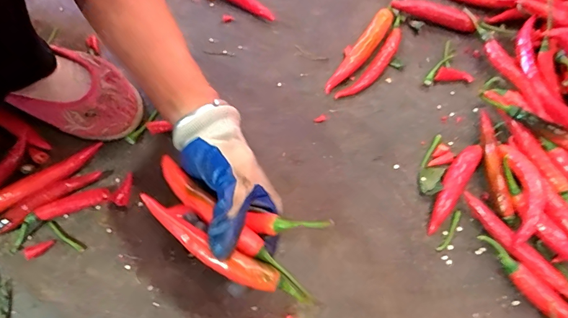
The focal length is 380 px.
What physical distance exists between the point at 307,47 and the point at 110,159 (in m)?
0.27

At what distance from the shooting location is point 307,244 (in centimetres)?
39.5

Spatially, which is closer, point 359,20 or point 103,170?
point 103,170

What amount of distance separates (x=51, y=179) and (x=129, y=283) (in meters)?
0.15

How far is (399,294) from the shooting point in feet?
1.22

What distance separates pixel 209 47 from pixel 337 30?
0.17m

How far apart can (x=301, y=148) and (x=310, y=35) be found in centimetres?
16.4

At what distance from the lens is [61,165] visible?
41.6 cm

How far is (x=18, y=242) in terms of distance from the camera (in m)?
0.40

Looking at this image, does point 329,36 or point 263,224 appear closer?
point 263,224

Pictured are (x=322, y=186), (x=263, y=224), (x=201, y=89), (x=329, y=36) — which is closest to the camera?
(x=263, y=224)

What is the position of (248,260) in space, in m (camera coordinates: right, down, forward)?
(-0.027, 0.078, 0.292)

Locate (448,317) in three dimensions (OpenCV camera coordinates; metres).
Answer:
(0.156, 0.151, 0.363)

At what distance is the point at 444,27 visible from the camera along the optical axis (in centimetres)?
48.9

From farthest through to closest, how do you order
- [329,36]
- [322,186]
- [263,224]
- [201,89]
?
[329,36], [322,186], [201,89], [263,224]

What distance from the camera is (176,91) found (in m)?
0.34

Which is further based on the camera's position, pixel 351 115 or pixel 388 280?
pixel 351 115

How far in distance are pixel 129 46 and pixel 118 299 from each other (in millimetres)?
246

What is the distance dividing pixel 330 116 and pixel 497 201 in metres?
0.20

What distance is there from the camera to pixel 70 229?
402 millimetres

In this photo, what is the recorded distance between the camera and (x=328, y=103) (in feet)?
1.50

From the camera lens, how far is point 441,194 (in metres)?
0.40

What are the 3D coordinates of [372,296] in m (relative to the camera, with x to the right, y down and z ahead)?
(0.086, 0.134, 0.373)
